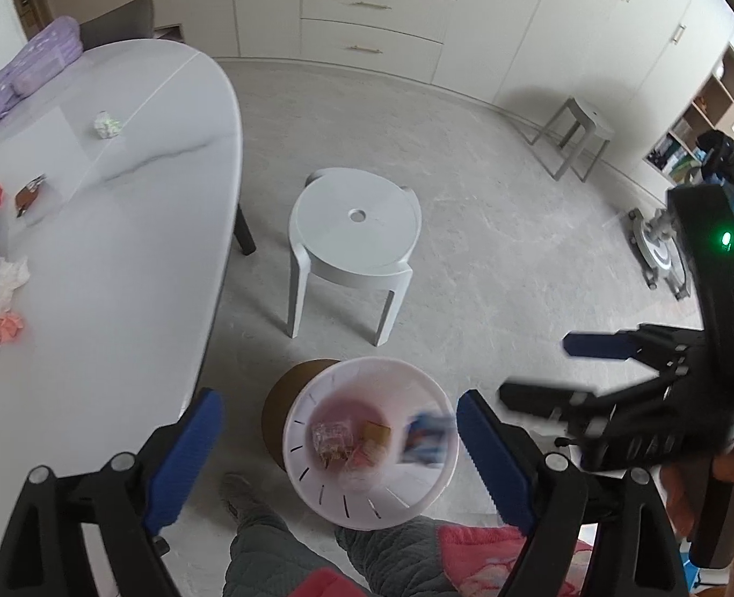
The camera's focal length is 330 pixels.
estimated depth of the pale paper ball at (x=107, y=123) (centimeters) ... 27.6
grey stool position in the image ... (x=356, y=228)
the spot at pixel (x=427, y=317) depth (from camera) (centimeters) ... 109.3
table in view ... yes
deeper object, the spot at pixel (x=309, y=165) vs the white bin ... spot at pixel (x=309, y=165)
